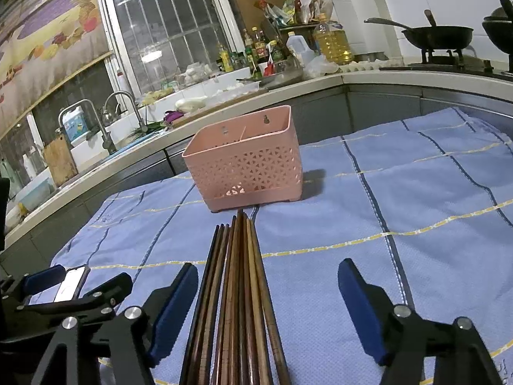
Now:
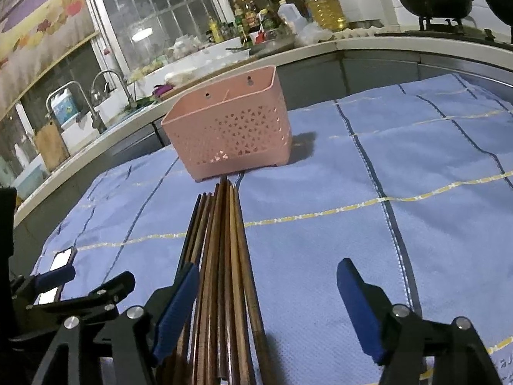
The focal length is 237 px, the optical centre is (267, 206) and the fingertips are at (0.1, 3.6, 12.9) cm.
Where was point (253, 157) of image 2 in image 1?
[268, 193]
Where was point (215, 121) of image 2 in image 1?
[234, 158]
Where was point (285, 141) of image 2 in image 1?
[298, 179]
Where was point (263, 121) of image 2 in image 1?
[279, 161]
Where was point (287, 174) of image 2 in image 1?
[299, 209]
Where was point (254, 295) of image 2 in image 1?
[272, 317]
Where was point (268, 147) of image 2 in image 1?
[283, 184]
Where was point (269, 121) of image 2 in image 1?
[285, 161]
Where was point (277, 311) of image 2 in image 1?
[293, 331]
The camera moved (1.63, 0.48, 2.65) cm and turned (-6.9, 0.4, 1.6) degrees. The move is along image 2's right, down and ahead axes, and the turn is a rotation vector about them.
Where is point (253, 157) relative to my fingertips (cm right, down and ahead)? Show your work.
Same point in image 1: (268, 193)
Lens distortion: small
With the camera's turn undone = (268, 193) rotated by (6.9, -0.4, -1.6) degrees = (266, 164)
Disparity in x = 266 - 253 = 13 px
Pixels from centre = 266 - 267 = -1 px
Depth = (focal length * move right - pixels from centre * move ahead) / disparity = (237 * 1.63 - (-1) * 2.65) / 13 = (386.31 - (-2.65)) / 13 = 388.96 / 13 = 29.9 cm
Right of the camera = (x - centre x) * depth / focal length = (253 - 267) * 29.9 / 237 = -1.8 cm
Down from the camera = (y - centre y) * depth / focal length = (157 - 206) * 29.9 / 237 = -6.2 cm
From the fingertips = (right, down, depth) - fingertips = (-1.8, -6.2, 29.9) - (0.1, 3.6, 12.9) = (-1.9, -9.8, 17.0) cm
Between the fingers? no
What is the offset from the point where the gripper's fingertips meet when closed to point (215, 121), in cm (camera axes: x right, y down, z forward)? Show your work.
Same point in image 1: (234, 158)
Lens distortion: too large to triangulate
Depth by eye: about 27.7 cm
Right of the camera: about -6.6 cm
Down from the camera: about -10.5 cm
From the fingertips = (right, down, depth) - fingertips = (-6.6, -10.5, 27.7) - (0.1, 3.6, 12.9) = (-6.7, -14.1, 14.8) cm
Between the fingers? no
